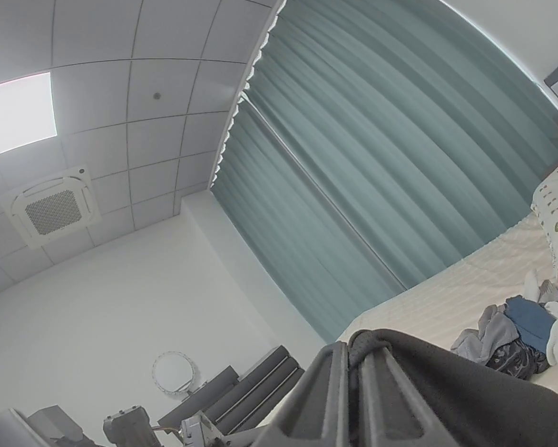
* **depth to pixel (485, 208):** 121.8 centimetres
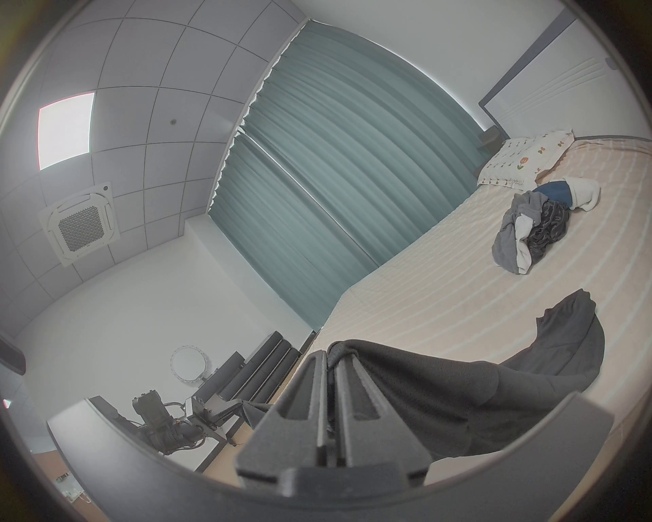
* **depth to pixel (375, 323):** 82.3 centimetres
